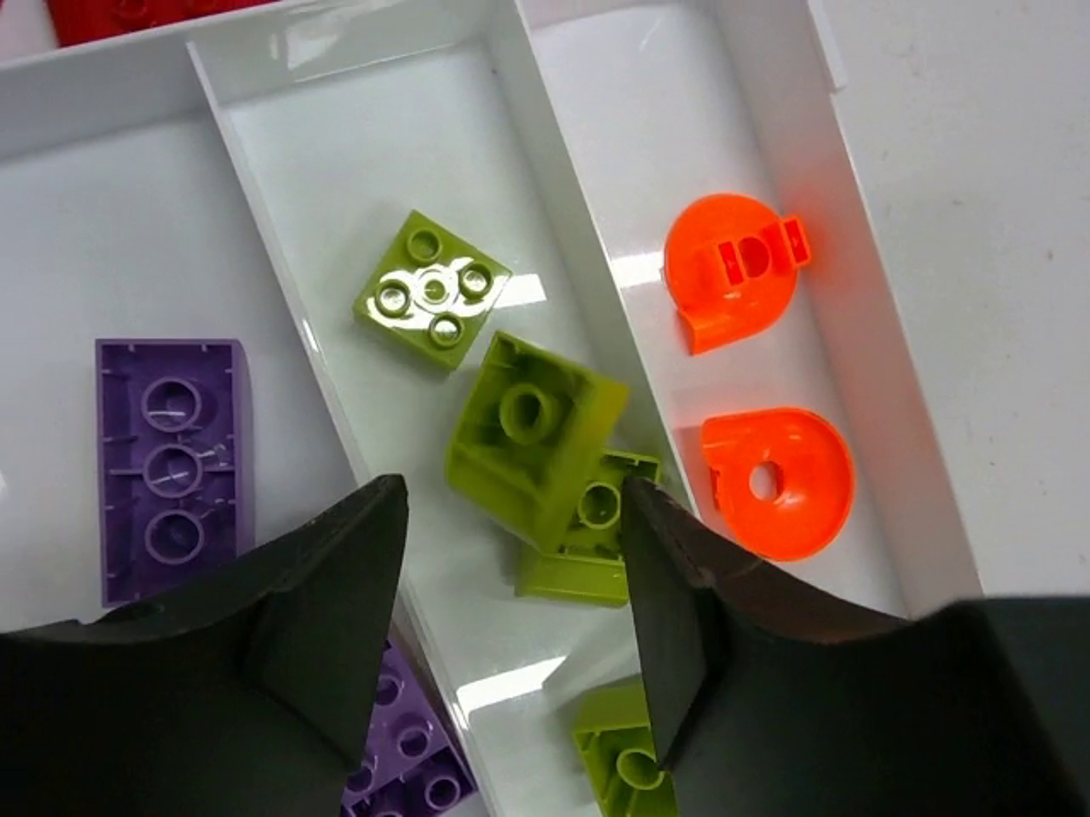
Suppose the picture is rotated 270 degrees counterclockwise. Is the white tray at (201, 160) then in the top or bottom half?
Top.
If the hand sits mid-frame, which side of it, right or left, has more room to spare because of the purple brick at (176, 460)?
Right.
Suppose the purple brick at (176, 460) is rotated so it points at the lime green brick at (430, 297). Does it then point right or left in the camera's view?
Right.
